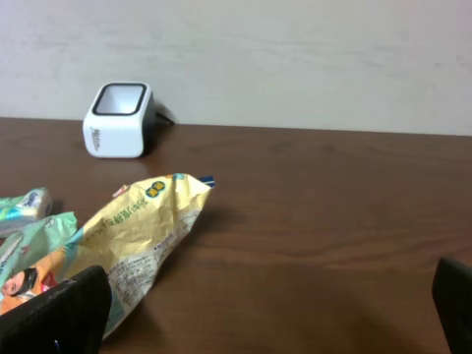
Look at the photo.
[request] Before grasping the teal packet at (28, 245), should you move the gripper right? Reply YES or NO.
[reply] NO
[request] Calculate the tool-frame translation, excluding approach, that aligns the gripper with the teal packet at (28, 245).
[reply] 8.1 in left / 3.8 in down
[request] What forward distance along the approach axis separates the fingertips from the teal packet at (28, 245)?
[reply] 5.9 in
